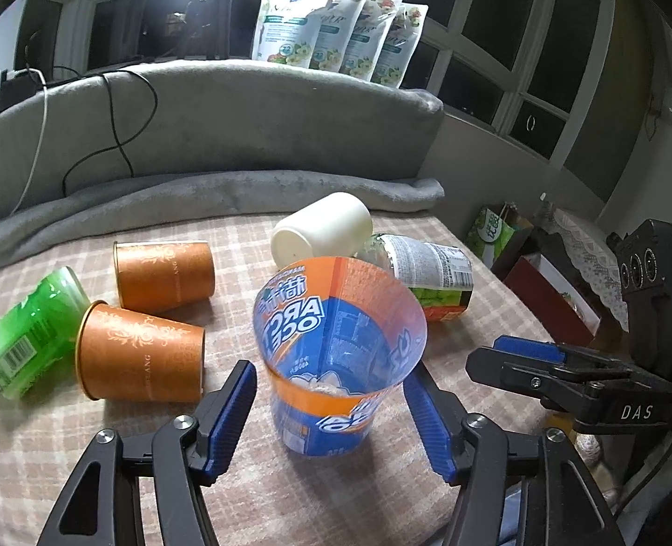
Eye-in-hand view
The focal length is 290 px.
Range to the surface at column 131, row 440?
Around 5.8 cm.
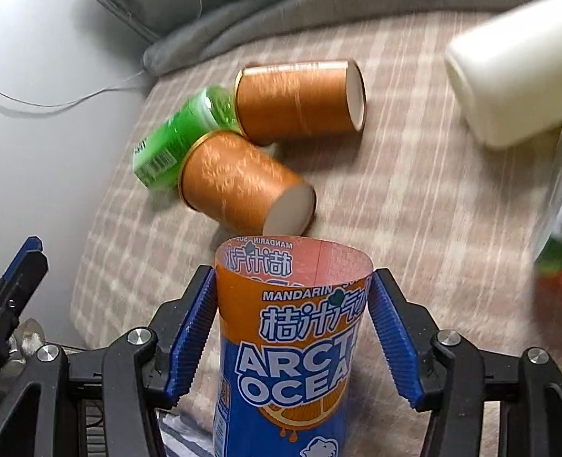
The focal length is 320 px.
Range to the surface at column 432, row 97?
Around 20.6 cm.
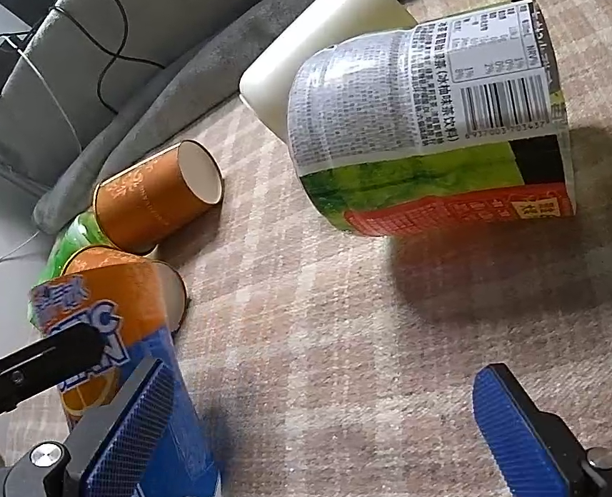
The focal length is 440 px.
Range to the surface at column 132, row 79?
Around 43.8 cm.
